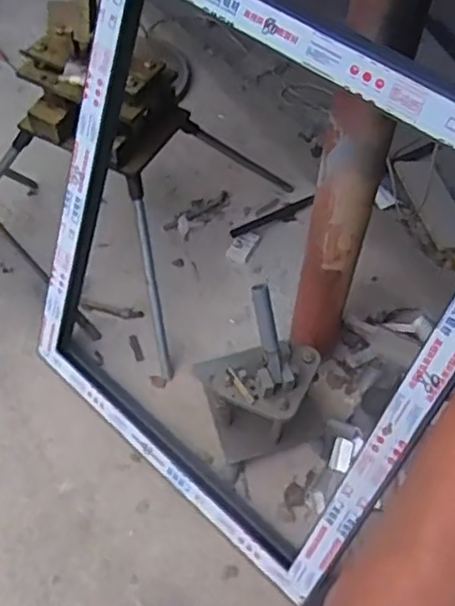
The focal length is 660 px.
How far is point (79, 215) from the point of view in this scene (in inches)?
53.36

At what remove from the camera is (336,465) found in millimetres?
1510

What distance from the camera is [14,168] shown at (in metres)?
1.922

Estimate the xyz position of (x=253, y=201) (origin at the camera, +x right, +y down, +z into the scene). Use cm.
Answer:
(8.0, -31.5, 202.2)

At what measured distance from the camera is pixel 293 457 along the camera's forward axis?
1518 millimetres

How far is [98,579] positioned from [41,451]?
298 millimetres

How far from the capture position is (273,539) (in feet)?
4.525

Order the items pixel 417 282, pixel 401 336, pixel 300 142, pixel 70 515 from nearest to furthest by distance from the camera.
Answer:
pixel 70 515, pixel 401 336, pixel 417 282, pixel 300 142

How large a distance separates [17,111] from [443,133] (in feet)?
5.829

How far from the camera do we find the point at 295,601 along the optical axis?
1.327 metres

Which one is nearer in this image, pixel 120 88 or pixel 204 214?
pixel 120 88

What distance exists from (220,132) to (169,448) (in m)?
1.187

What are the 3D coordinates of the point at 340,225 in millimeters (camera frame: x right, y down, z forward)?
(216, -149, 1254)

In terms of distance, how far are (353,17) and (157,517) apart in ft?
3.490

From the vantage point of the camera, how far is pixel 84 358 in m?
1.638

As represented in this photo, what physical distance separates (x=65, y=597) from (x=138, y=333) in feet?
1.944

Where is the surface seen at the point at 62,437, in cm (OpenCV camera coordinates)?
(-36.6, 29.4, 153.6)

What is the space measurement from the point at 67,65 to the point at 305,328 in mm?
761

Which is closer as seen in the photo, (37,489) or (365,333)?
(37,489)

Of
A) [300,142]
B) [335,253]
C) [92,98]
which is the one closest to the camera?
[92,98]

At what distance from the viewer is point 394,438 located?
1.043 meters

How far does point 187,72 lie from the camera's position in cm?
235.4

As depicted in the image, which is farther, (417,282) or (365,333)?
(417,282)
